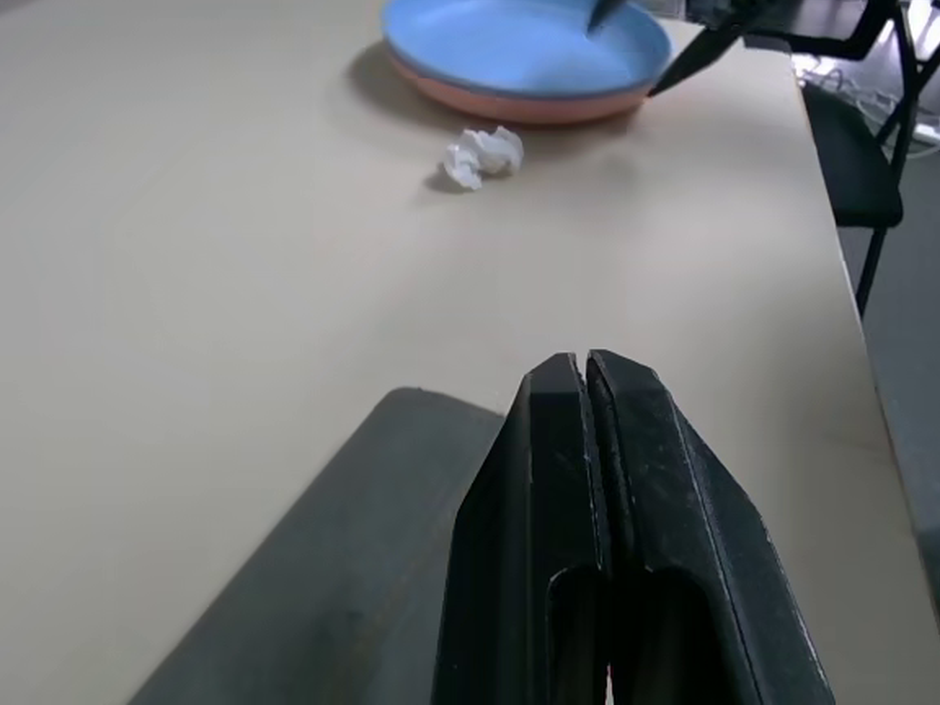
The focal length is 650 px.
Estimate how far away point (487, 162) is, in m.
0.34
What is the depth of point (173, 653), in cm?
16.1
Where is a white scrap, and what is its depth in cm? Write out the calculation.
Position in the image: (480, 154)
Edges: (472, 131), (490, 173)
Size in the image = sqrt((490 - 472)^2 + (173 - 131)^2) = 46 px
Physical size: about 2.3 cm
Depth = focal length * physical size / size in the image = 650 * 2.3 / 46 = 32.5 cm
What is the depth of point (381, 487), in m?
0.20
